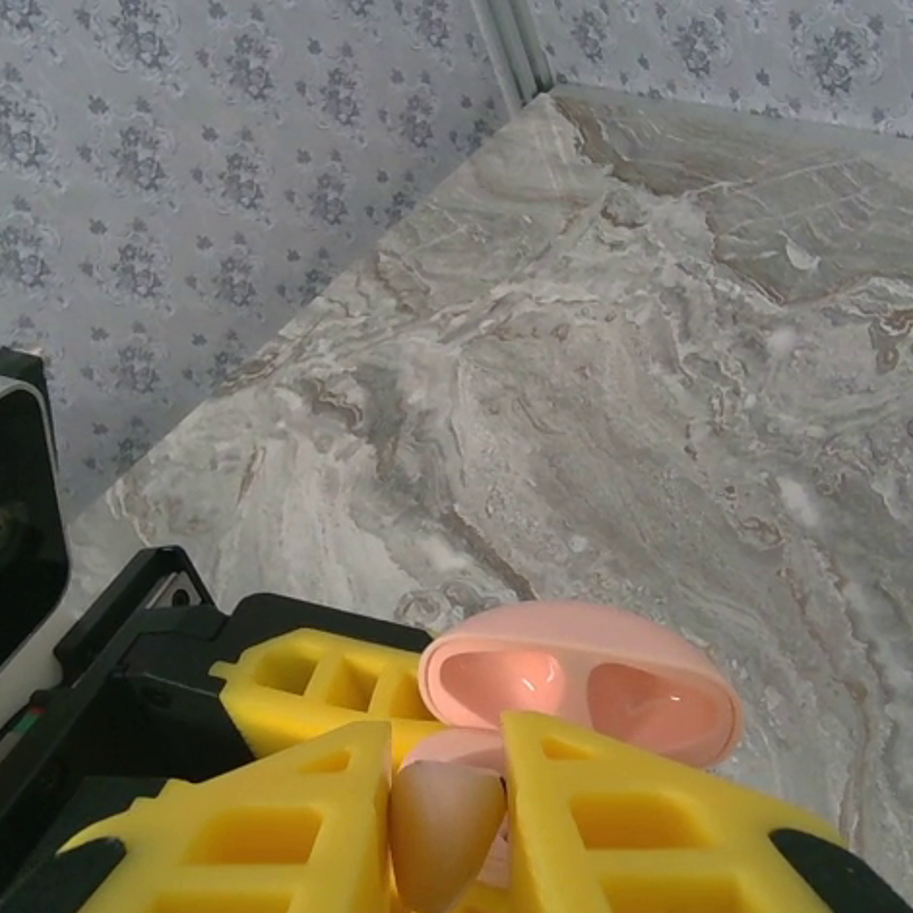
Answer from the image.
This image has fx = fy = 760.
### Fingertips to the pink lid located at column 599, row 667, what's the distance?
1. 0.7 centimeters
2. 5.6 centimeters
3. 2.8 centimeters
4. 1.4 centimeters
3. 2.8 centimeters

